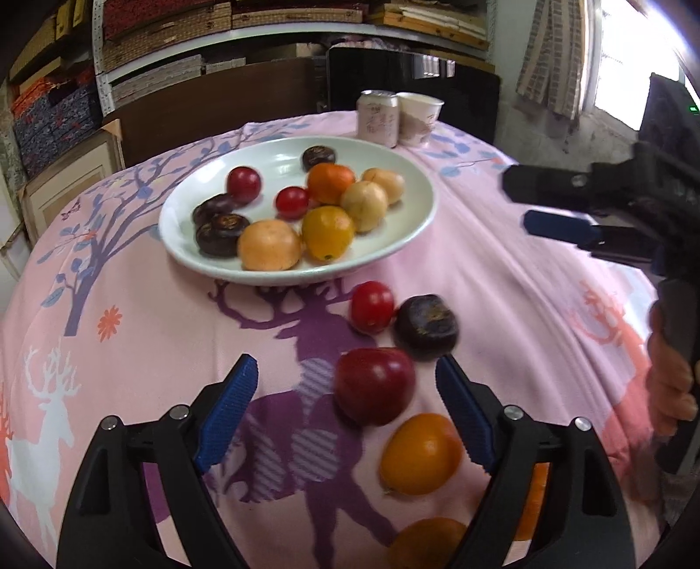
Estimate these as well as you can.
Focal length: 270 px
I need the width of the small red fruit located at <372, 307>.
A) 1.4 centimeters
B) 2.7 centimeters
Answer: B)
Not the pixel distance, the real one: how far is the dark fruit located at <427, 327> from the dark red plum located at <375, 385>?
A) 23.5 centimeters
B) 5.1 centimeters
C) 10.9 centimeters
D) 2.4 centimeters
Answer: B)
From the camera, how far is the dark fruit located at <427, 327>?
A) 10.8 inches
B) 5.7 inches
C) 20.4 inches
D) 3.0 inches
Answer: B)
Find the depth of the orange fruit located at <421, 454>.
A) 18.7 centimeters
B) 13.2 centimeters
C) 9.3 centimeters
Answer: C)
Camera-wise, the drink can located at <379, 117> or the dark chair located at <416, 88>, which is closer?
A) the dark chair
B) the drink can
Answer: B)
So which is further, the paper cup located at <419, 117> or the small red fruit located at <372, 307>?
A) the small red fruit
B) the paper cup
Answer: B)
